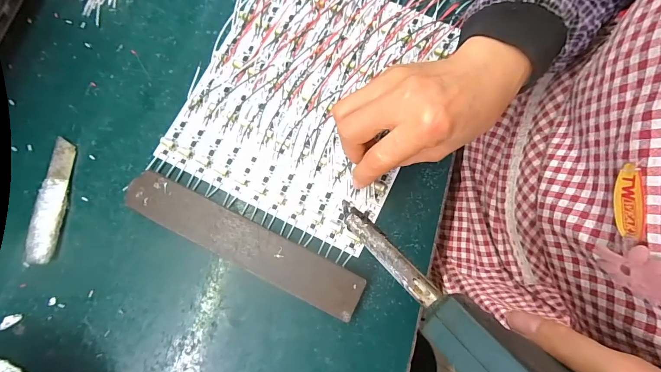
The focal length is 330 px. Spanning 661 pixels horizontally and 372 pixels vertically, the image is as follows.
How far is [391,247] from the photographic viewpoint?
0.668 feet

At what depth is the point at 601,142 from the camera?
0.213 metres

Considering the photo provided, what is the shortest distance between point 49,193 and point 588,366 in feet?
1.287

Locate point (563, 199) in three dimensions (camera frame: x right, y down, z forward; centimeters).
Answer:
(16.8, 1.0, 23.6)

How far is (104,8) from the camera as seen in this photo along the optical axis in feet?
1.049

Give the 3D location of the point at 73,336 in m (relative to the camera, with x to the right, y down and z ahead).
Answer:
(-0.199, 0.116, 0.253)

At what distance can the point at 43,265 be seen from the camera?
0.262 meters

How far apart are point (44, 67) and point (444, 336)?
1.306 ft

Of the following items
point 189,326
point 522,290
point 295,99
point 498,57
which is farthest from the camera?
point 522,290

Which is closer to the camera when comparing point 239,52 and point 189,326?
point 189,326

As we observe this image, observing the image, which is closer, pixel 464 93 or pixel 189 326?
pixel 464 93

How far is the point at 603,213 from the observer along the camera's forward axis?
8.23 inches

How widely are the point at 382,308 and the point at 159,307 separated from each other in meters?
0.177

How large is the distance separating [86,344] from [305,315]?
16.9 cm

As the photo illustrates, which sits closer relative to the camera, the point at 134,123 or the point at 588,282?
the point at 588,282

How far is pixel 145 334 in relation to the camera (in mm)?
255

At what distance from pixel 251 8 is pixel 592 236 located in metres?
0.333

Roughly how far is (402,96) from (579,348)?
0.561 feet

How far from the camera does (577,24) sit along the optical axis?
0.243m

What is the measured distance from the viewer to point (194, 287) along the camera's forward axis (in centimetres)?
26.3

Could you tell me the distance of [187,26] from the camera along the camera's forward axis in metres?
0.316

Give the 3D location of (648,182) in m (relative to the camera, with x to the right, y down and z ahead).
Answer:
(0.168, -0.002, 0.173)

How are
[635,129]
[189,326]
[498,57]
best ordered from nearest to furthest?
1. [635,129]
2. [498,57]
3. [189,326]
